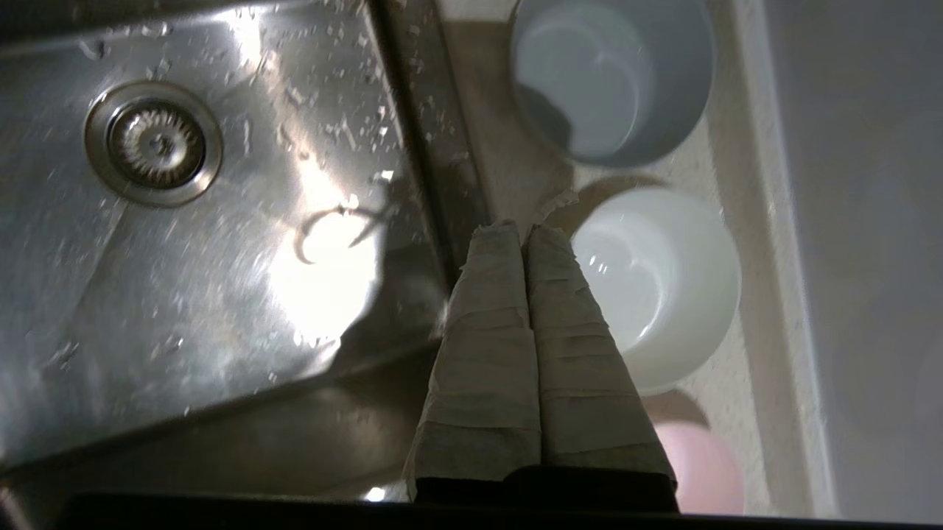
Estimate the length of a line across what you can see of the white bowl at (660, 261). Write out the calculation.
Physical span ≈ 11.9 cm
Opposite edges: (627, 191), (706, 360)
Span in the image = √((706 − 627)² + (360 − 191)²) = 187 px
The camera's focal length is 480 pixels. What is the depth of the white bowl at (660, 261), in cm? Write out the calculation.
Depth = focal length × physical span ÷ span in the image = 480 × 11.9 ÷ 187 = 30.5 cm
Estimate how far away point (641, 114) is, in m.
0.308
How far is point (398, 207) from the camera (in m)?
0.499
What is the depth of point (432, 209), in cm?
50.3
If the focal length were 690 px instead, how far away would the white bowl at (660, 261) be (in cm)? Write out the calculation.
Depth = focal length × physical span ÷ span in the image = 690 × 11.9 ÷ 187 = 43.9 cm
